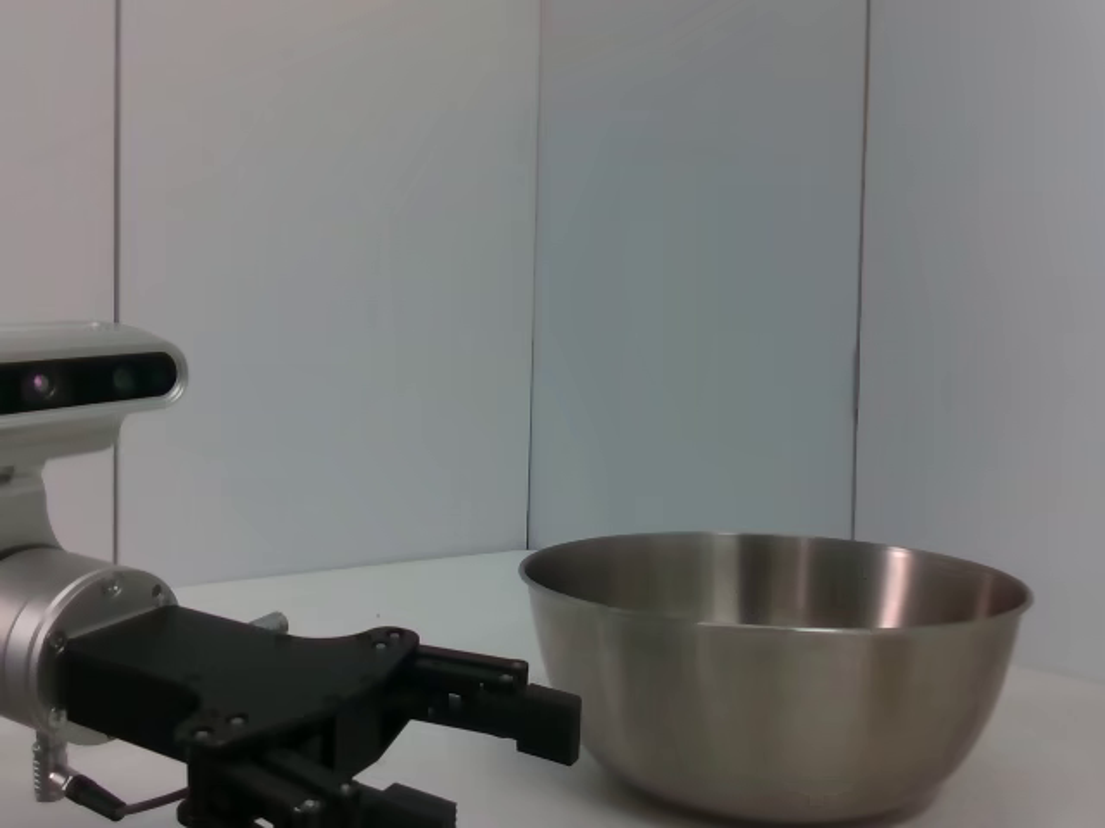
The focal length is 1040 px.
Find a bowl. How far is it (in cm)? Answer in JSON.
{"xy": [777, 675], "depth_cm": 37.7}
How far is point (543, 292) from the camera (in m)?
1.06
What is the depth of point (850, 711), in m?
0.38
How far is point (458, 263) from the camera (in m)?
1.00
